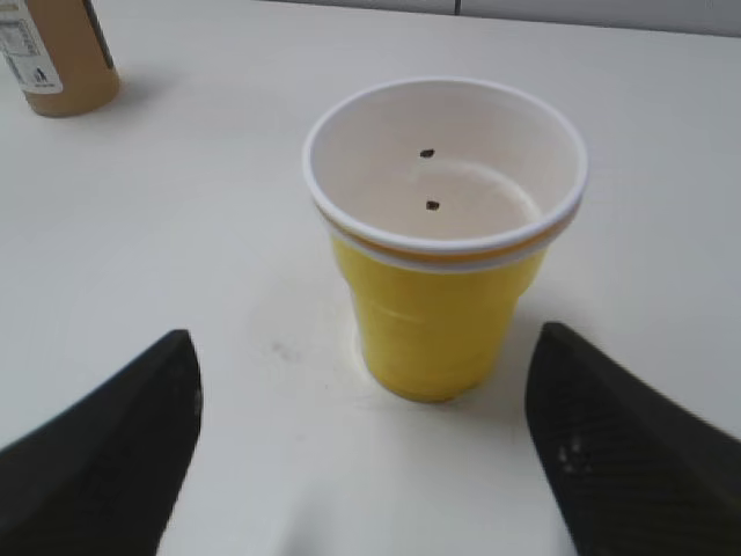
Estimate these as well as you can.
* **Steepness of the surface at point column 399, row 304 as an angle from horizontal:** 79 deg
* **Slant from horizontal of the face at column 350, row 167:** 72 deg
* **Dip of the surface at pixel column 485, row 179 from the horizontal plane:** 56 deg
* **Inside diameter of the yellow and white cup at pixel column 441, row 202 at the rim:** 2.6 inches
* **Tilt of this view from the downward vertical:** 42 deg
